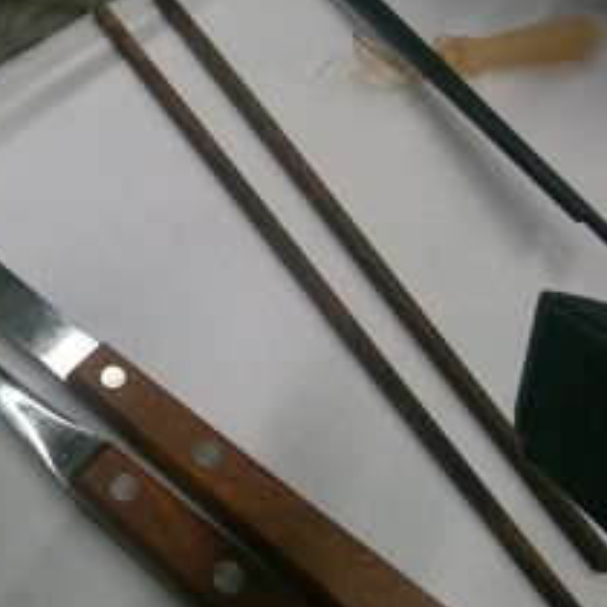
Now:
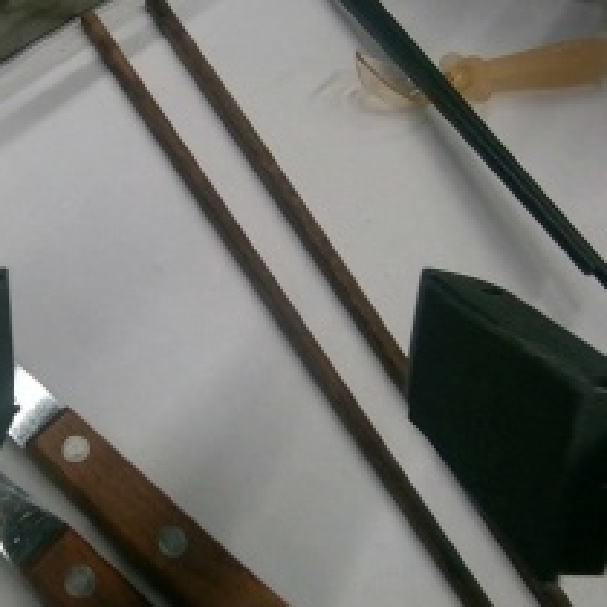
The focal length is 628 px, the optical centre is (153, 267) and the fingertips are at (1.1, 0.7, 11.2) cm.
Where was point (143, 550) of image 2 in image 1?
[179, 460]
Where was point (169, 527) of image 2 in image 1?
[202, 442]
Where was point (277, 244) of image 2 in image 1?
[288, 203]
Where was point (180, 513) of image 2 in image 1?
[213, 430]
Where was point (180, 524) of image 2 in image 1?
[213, 440]
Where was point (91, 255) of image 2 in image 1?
[114, 217]
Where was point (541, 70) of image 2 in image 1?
[528, 48]
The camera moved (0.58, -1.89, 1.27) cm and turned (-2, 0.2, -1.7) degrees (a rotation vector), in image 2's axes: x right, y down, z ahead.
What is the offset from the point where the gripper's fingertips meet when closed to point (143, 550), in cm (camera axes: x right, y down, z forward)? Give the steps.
Same point in image 1: (179, 460)
Lens distortion: small
Corrected for the turn = (179, 460) rotated by (2, -0.2, 1.7) degrees = (171, 437)
Shift in y = 437 - 550 = -113 px
Pixels from centre = 437 - 267 = 170 px
Depth = (focal length · move down - pixels from centre · move ahead) / shift = (628 · (-1.89) - 170 · 1.27) / (-113) = (-1186.92 - 215.9) / (-113) = -1402.82 / (-113) = 12.4 cm
Right of the camera = (x - centre x) · depth / focal length = (143 - 153) · 12.4 / 628 = -0.2 cm
Down from the camera = (y - centre y) · depth / focal length = (550 - 267) · 12.4 / 628 = 5.6 cm
From the fingertips = (right, down, depth) - fingertips = (-0.2, 5.6, 12.4) - (1.1, 0.7, 11.2) = (-1.3, 4.9, 1.2) cm
If I closed now, would that point be between the fingertips? no
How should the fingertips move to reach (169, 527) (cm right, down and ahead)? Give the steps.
Same point in image 1: (202, 442)
Lens distortion: small
Corrected for the turn = (202, 442) rotated by (2, -0.2, 1.7) degrees = (195, 420)
Shift in y = 420 - 527 = -107 px
Pixels from centre = 420 - 267 = 153 px
Depth = (focal length · move down - pixels from centre · move ahead) / shift = (628 · (-1.89) - 153 · 1.27) / (-107) = (-1186.92 - 194.31) / (-107) = -1381.23 / (-107) = 12.9 cm
Right of the camera = (x - centre x) · depth / focal length = (169 - 153) · 12.9 / 628 = 0.3 cm
Down from the camera = (y - centre y) · depth / focal length = (527 - 267) · 12.9 / 628 = 5.3 cm
From the fingertips = (right, down, depth) - fingertips = (0.3, 5.3, 12.9) - (1.1, 0.7, 11.2) = (-0.8, 4.6, 1.7) cm
If I closed now, would that point be between the fingertips? no
